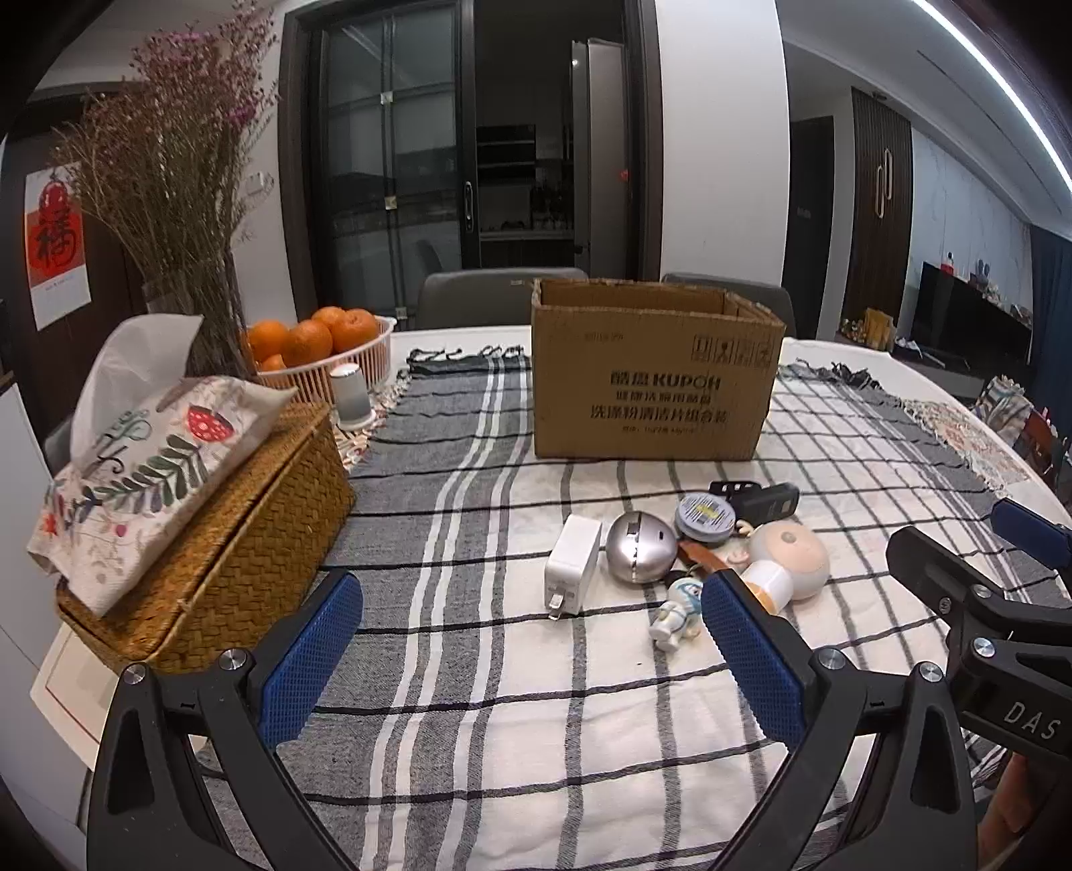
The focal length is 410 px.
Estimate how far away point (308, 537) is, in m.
0.267
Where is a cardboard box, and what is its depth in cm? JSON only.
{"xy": [638, 370], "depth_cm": 34.0}
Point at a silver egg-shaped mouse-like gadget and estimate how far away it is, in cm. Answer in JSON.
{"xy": [642, 545], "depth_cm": 26.6}
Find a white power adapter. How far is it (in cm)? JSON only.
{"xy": [571, 563], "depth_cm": 23.6}
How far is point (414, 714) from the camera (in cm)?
19.3
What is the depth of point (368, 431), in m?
0.464
